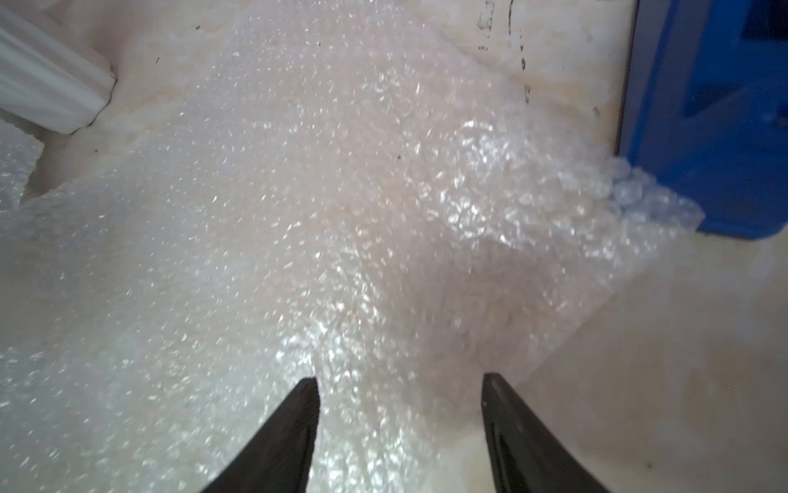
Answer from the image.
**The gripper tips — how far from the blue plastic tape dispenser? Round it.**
15 cm

